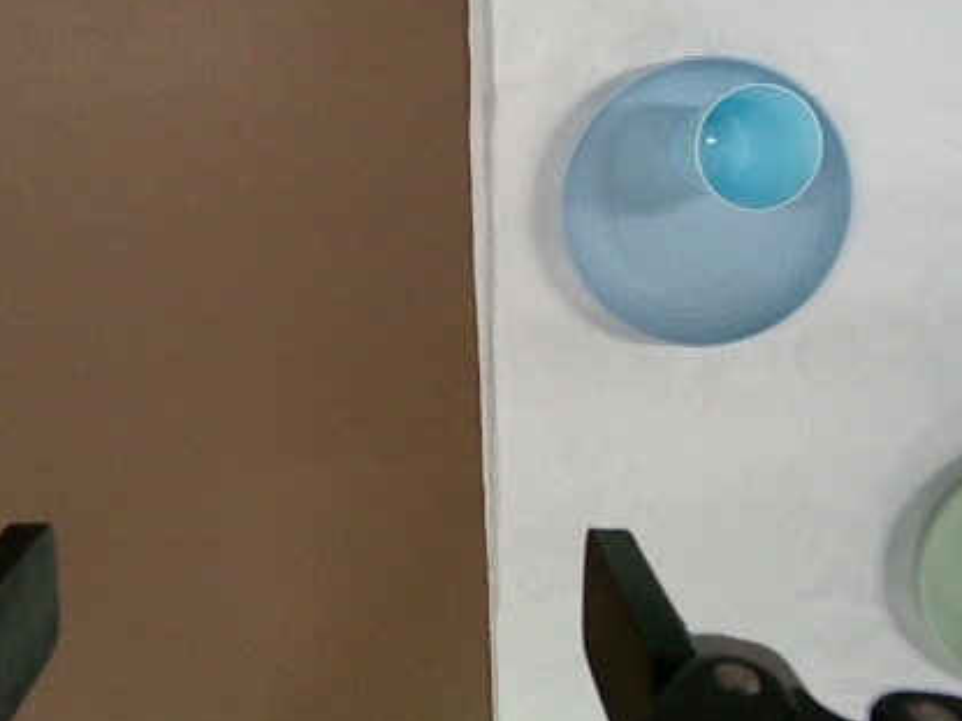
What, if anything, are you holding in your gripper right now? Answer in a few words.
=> Nothing; the gripper is empty.
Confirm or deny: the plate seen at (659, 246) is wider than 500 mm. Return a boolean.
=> false
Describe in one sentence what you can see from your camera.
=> A bright blue cup sits on a blue plate on a white cloth, with part of a pale green round item at the right edge, a plain brown surface on the left, and the open dark gripper fingers at the bottom.
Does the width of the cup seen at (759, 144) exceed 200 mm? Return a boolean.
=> false
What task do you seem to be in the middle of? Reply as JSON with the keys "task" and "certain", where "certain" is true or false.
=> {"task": "handling or arranging tableware", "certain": false}
